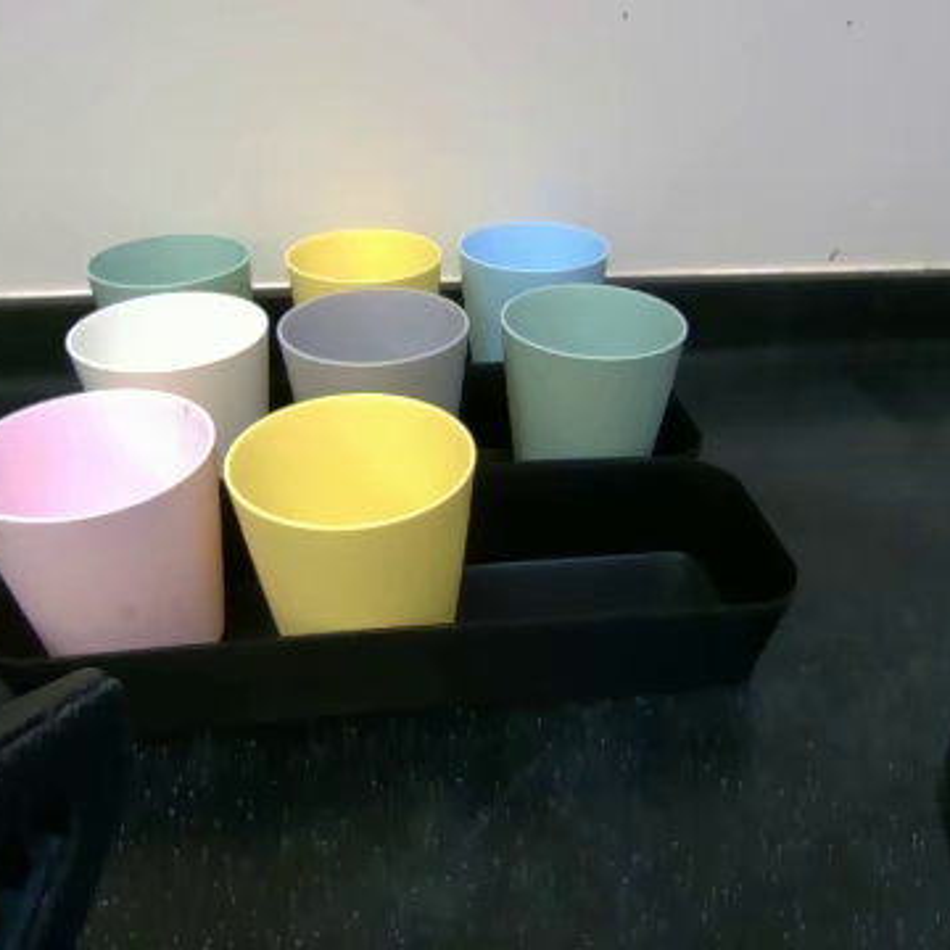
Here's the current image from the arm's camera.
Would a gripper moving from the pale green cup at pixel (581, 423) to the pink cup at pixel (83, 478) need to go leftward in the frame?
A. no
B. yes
B
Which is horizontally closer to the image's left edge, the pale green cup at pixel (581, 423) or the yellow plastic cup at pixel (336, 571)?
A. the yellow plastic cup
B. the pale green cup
A
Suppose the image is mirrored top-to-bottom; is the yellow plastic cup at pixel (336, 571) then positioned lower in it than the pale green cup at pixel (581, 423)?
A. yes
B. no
B
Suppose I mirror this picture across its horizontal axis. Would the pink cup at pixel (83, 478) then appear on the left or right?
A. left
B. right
A
